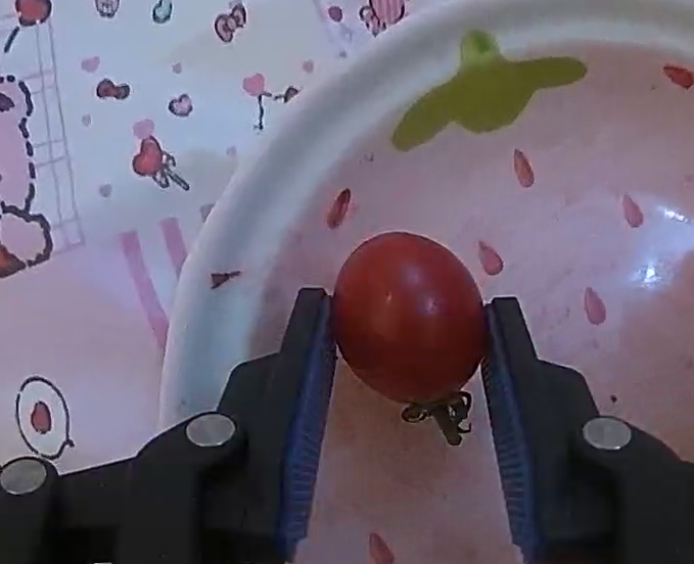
Q1. Compare the strawberry-print bowl at 605,19 with the red tomato at 409,313: which one is closer to the camera?
A1. Should be the red tomato.

Q2. Tell me which of the point at 441,202 and the point at 274,563 sits nearer to the lens.
A2. That's the point at 274,563.

Q3. Tell me the distance between the strawberry-print bowl at 605,19 and the red tomato at 409,313. Measure in mm.
A3. I get 89 millimetres.

